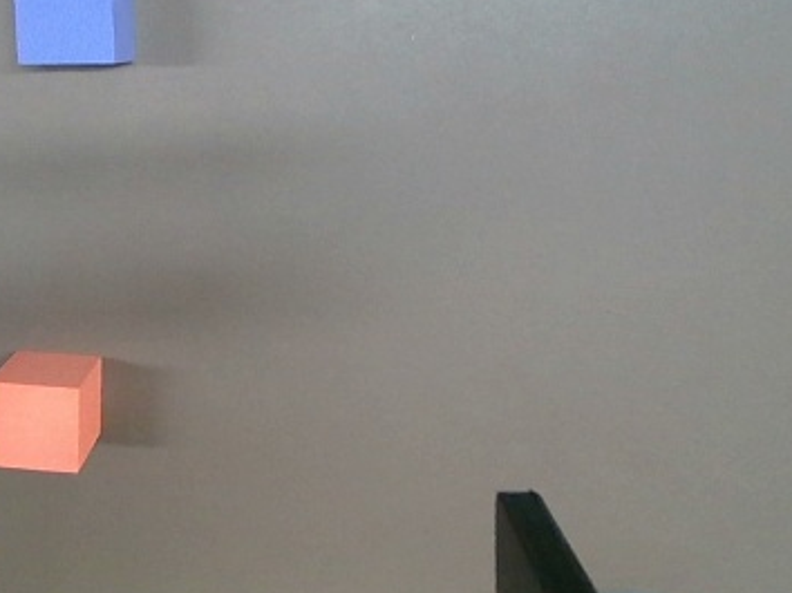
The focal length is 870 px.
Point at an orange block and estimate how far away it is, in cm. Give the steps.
Position in the image: (41, 410)
Opposite edges: (44, 352), (44, 471)
Size in pixels = 471 - 352 = 119 px
Physical size ~ 8.1 cm
Depth = focal length * physical size / size in pixels = 870 * 8.1 / 119 = 59.2 cm
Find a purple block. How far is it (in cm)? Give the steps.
Position in the image: (70, 16)
Opposite edges: (14, 14), (135, 14)
Size in pixels = 135 - 14 = 121 px
Physical size ~ 7.4 cm
Depth = focal length * physical size / size in pixels = 870 * 7.4 / 121 = 53.2 cm
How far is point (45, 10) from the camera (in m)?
0.516
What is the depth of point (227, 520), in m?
0.643
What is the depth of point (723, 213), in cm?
58.8
